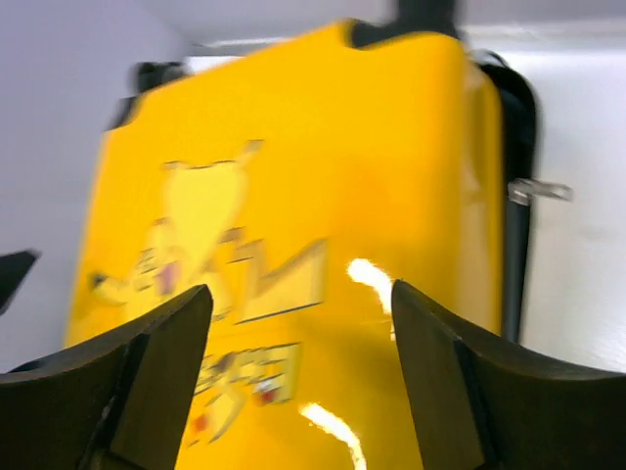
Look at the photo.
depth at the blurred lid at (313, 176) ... 23.5 centimetres
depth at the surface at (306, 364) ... 20.7 centimetres
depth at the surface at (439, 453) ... 9.2 centimetres
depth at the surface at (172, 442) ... 10.5 centimetres
